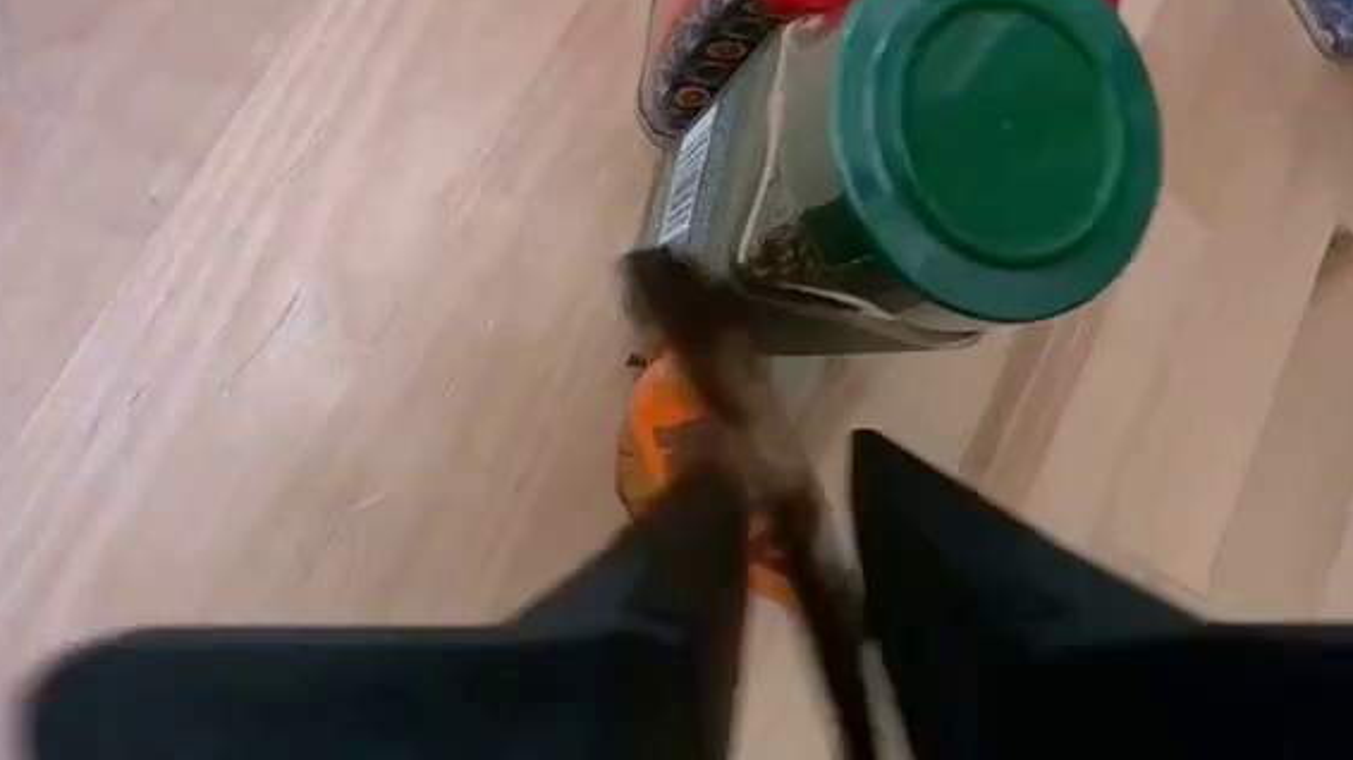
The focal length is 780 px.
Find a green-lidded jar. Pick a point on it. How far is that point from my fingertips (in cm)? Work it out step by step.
Where the fingertips would meet: at (788, 472), depth ≈ 11.0 cm
Green-lidded jar: at (914, 170), depth ≈ 8.1 cm
Forward = object depth − fingertip depth = 8.1 − 11.0 = -2.9 cm
Right of the fingertips ≈ 1.1 cm
Down from the fingertips ≈ -3.7 cm
Total distance = √(forward² + right² + down²) = √((-2.9)² + 1.1² + (-3.7)²) = 4.8 cm
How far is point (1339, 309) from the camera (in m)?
0.252
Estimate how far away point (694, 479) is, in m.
0.086
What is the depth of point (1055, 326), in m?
0.216
